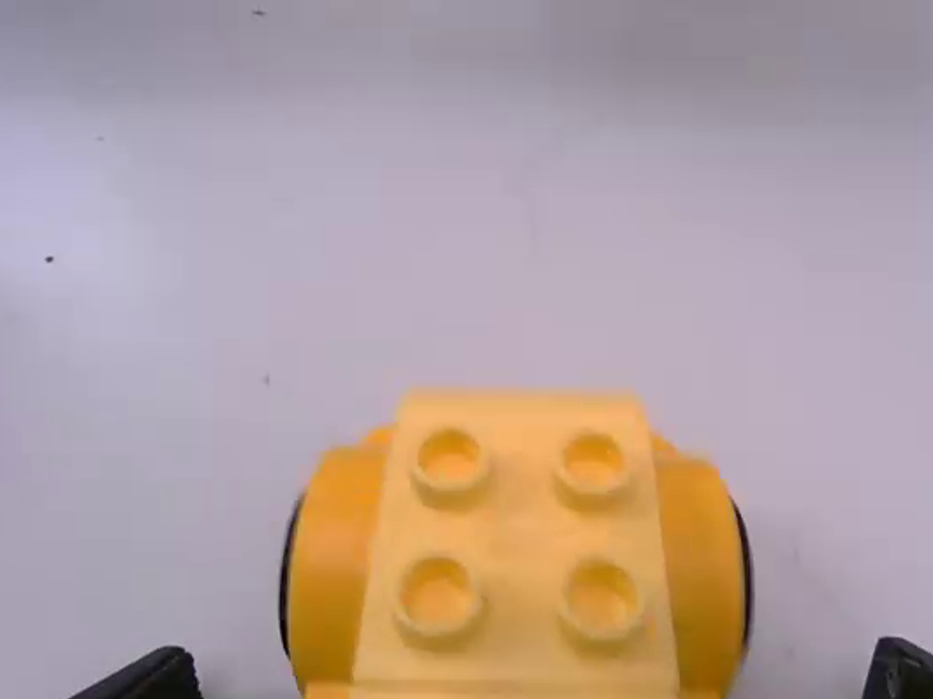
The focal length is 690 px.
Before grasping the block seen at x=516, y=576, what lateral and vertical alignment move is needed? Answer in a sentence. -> Move the gripper 0.2 centimetres left and 2.7 centimetres up.
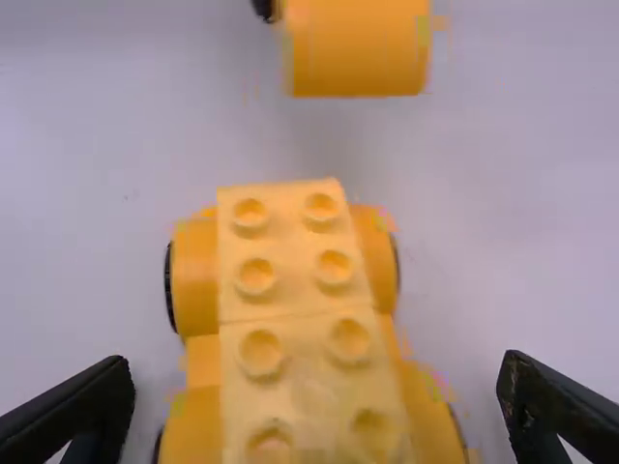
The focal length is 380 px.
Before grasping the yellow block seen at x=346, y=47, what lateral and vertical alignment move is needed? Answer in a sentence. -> Move the gripper 0.7 centimetres right and 7.4 centimetres up.
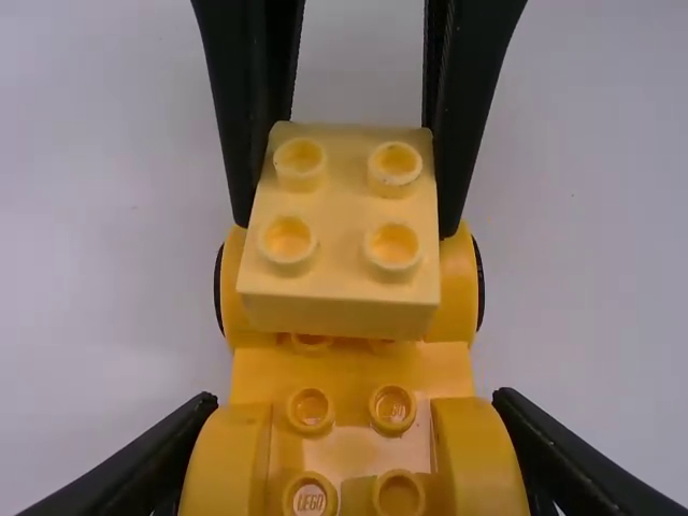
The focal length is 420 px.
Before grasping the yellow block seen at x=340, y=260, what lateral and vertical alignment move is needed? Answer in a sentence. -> Move the gripper 0.3 centimetres left and 4.3 centimetres up.
